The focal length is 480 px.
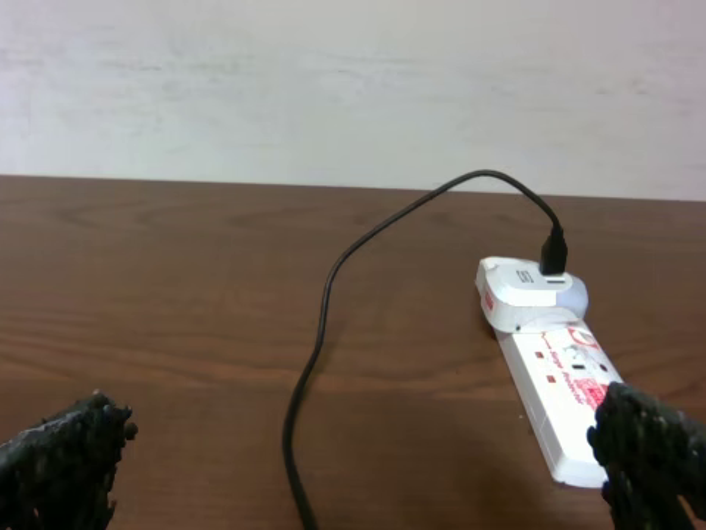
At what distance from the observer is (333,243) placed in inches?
19.24

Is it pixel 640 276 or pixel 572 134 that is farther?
pixel 572 134

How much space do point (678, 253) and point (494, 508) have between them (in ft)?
1.254

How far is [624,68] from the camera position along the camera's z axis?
545 mm

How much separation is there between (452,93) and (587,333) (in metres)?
0.337

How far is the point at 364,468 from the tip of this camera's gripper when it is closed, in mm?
194

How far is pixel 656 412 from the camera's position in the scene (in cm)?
8.0

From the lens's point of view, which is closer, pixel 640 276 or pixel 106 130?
pixel 640 276

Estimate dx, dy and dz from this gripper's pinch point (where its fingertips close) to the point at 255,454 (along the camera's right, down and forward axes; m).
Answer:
(-0.055, 0.075, 0.181)

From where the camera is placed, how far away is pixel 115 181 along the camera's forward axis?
60.5cm

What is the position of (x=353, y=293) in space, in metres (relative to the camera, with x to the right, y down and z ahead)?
(0.000, 0.025, 0.416)

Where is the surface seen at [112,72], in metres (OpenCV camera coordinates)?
(-0.279, -0.222, 0.543)

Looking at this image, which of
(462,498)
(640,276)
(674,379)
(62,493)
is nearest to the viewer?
(62,493)

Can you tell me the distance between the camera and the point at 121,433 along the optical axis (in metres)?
0.097

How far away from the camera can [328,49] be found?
534 mm

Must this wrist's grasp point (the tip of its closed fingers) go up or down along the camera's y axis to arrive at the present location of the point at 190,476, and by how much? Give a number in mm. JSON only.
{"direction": "down", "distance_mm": 83}

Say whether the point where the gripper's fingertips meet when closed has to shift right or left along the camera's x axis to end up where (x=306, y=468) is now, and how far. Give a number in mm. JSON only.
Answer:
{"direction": "left", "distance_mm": 25}

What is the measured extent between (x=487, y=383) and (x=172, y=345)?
8.99 inches

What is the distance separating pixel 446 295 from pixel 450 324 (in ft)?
0.136

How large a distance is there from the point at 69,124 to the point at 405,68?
411 mm

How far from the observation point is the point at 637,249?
49.7 cm

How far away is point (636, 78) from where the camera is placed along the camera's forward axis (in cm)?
55.0

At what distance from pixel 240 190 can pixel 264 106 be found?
0.106m

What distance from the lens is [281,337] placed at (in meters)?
0.363

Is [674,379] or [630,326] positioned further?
[630,326]

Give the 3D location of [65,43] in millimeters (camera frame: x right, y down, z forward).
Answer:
(-325, -250, 527)

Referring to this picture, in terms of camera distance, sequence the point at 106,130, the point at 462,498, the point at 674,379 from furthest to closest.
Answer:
the point at 106,130, the point at 674,379, the point at 462,498
